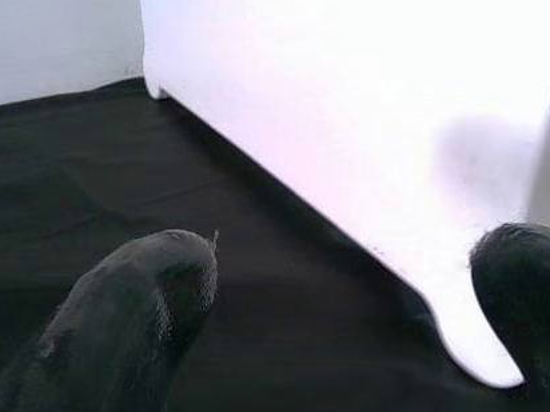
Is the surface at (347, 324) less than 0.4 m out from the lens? yep
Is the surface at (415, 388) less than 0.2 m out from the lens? nope
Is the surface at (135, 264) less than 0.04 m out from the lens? nope
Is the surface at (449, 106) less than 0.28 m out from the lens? yep
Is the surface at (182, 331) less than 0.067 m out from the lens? nope
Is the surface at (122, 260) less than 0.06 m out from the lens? nope
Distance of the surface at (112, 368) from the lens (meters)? approximately 0.063 m
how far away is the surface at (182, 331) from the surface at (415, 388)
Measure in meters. approximately 0.186 m
